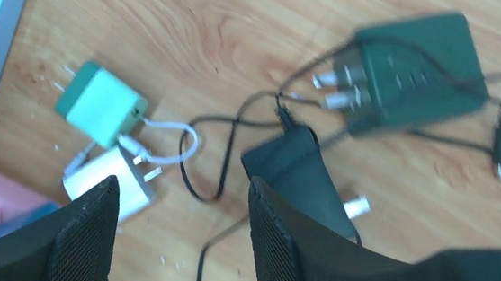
<question>Would the green charger located at [100, 105] mostly fit inside a crop of the image's left half?</question>
<answer>Yes.</answer>
<question>Placing cropped thumbnails of the black adapter located at [285, 161] and the green charger located at [100, 105] side by side in their original left-to-right order, which would be at the right end, the green charger located at [100, 105] or the black adapter located at [285, 161]?</question>
<answer>The black adapter.</answer>
